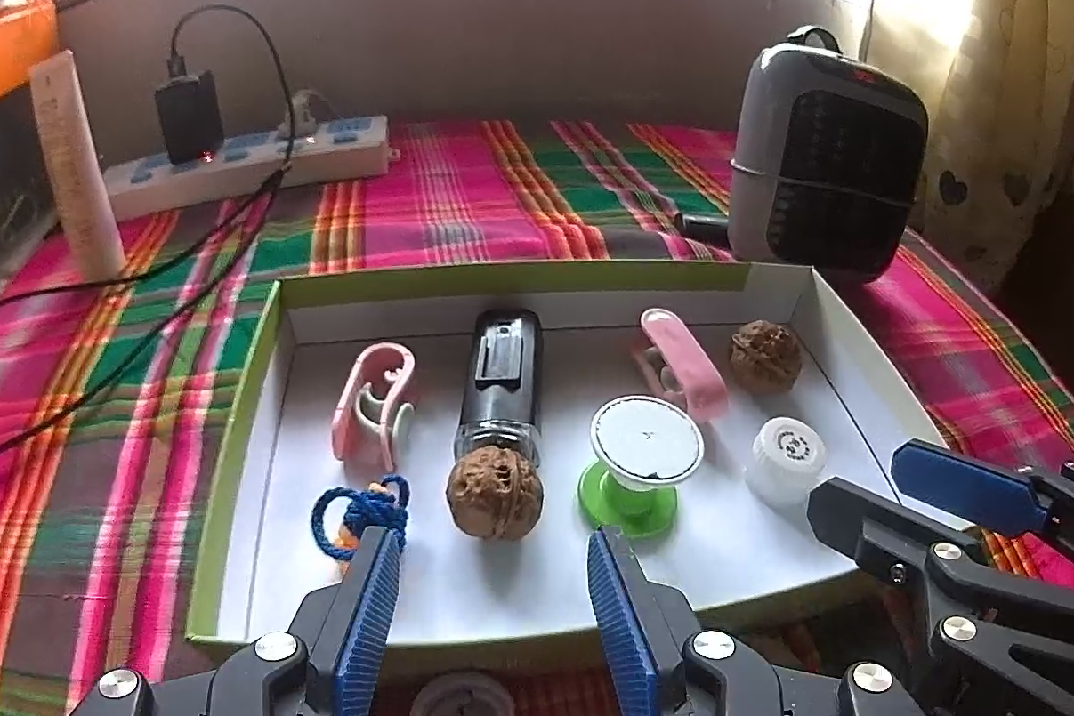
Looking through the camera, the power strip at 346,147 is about 34 centimeters away.
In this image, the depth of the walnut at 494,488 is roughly 15 centimeters.
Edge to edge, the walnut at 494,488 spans 3 centimeters.
